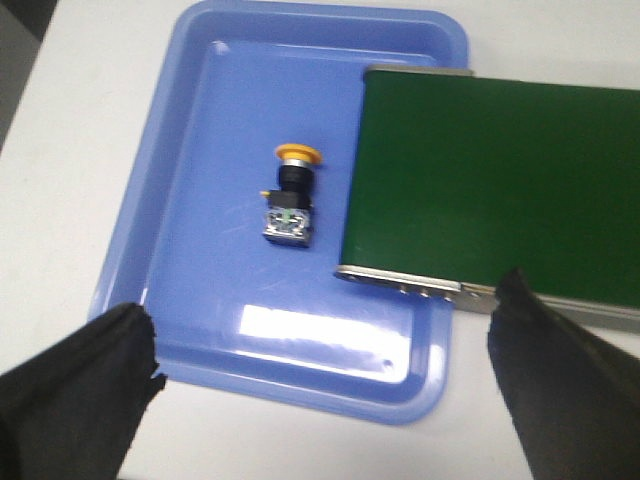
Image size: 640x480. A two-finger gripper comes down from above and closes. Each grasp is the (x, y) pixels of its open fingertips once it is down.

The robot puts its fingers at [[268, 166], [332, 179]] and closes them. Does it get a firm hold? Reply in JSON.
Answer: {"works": true}

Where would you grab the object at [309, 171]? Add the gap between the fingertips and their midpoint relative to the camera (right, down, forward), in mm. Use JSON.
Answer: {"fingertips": [[255, 198], [327, 205]], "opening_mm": 60, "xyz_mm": [-24, -13, 398]}

